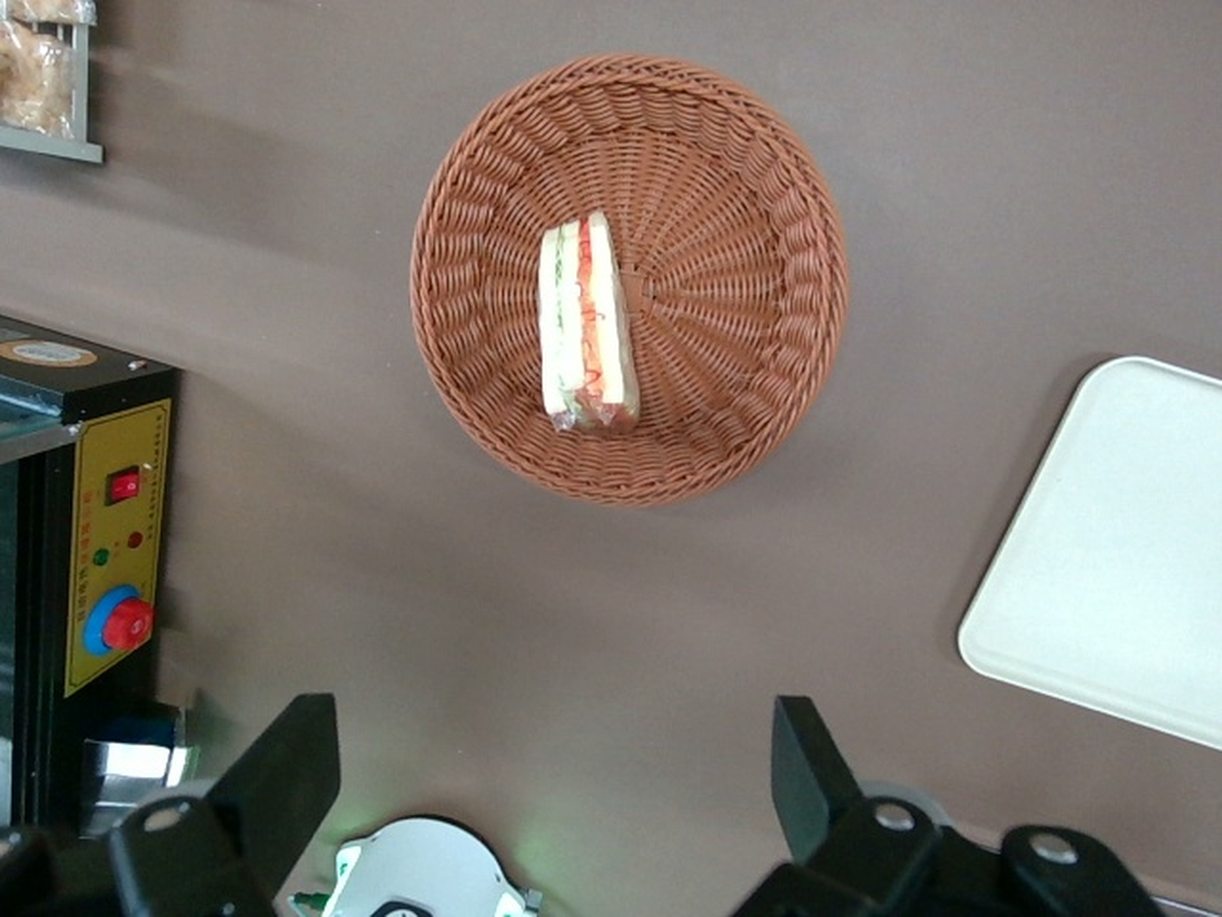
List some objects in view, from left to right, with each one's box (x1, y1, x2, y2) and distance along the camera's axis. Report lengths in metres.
black and yellow machine: [0, 315, 178, 827], 0.515 m
gray metal rack: [0, 25, 103, 162], 0.523 m
brown wicker basket: [412, 55, 848, 506], 0.520 m
plastic-wrapped bread: [538, 212, 640, 432], 0.452 m
white tray: [959, 357, 1222, 749], 0.565 m

